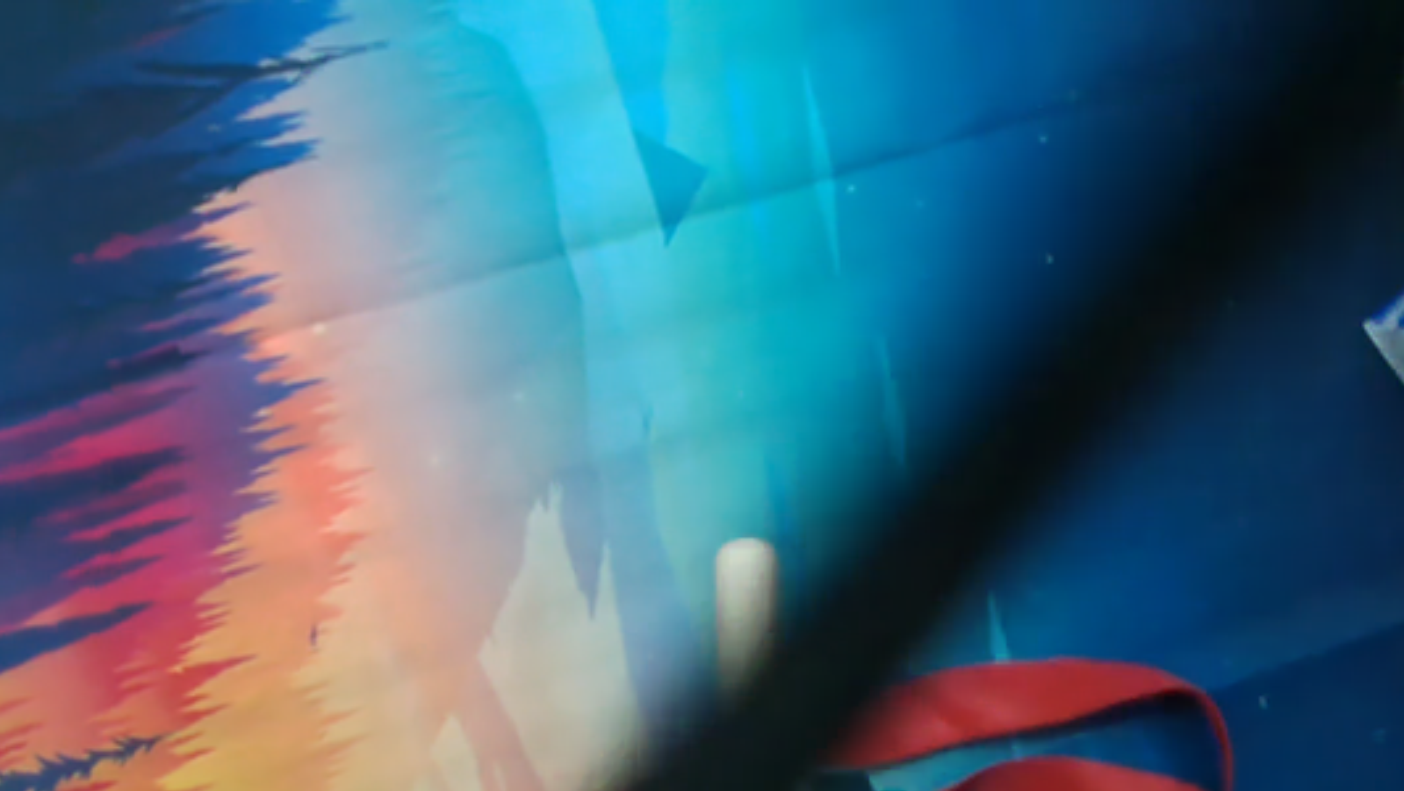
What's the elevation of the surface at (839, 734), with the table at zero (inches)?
0.0 in
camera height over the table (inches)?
15.7 in
